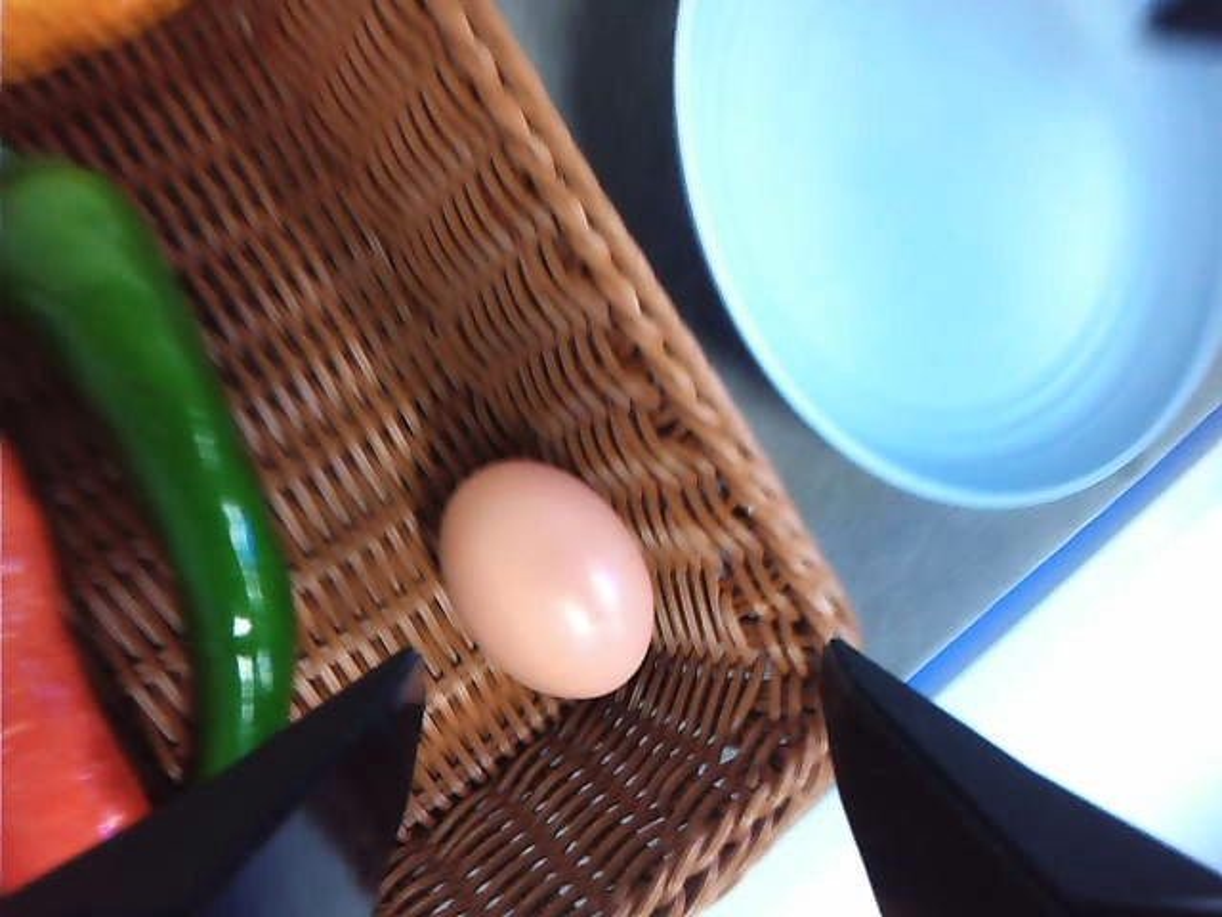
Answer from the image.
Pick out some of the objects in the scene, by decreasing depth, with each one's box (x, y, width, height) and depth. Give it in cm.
- light blue bowl: [676, 0, 546, 506]; 30.6 cm
- brown wicker basket: [0, 0, 853, 917]; 22.1 cm
- brown egg: [441, 460, 212, 239]; 19.3 cm
- green chili pepper: [0, 155, 294, 621]; 17.0 cm
- red pepper: [0, 437, 149, 453]; 16.2 cm

